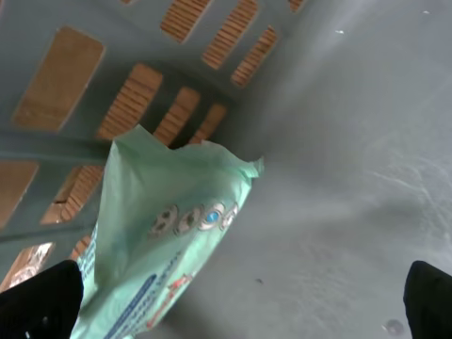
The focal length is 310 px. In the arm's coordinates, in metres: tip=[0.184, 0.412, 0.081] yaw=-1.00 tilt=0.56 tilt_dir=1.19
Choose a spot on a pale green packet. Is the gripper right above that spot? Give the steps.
Pale green packet: at (175, 192)
Going straight down, the gripper lands at: (278, 236)
Offset right in the image ~ -0.026 m
Offset up in the image ~ 0.026 m
Image right, in the arm's axes = (cos(yaw), sin(yaw)) = (cos(-1.00), sin(-1.00)) = (0.540, -0.841)
Image up, in the arm's axes = (-sin(yaw), cos(yaw)) = (0.841, 0.540)
Move = offset right * image right + offset up * image up = -0.026 * (0.540, -0.841) + 0.026 * (0.841, 0.540) = (0.008, 0.036) m
Goal = tip + move = (0.184, 0.412) + (0.008, 0.036) = (0.192, 0.448) m
Length of the move = sqrt(0.008**2 + 0.036**2) = 0.037 m
Lined up (within 0.02 m)? 0.037 >= 0.02, so no
